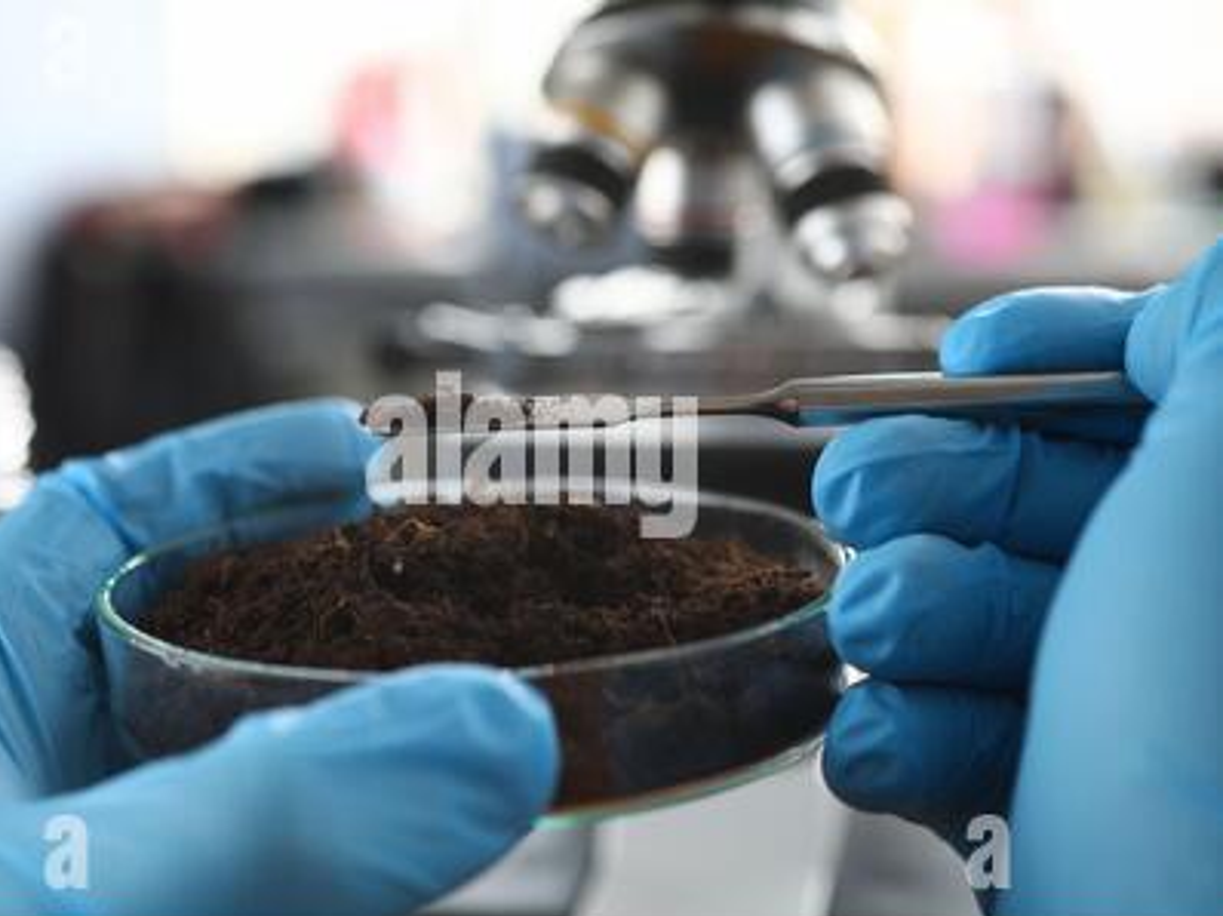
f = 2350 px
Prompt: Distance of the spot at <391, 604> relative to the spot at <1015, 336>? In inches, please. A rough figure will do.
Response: 4 inches

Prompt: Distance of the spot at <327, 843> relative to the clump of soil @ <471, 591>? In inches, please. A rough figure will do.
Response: 2 inches

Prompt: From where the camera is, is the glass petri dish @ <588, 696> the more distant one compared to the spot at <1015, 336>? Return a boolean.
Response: false

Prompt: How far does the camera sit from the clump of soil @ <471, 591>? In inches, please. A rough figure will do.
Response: 12 inches

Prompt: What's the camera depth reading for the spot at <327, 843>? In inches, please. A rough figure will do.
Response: 11 inches

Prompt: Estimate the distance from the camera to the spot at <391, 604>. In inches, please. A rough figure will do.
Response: 12 inches

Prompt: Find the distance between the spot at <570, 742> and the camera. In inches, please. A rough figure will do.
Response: 11 inches

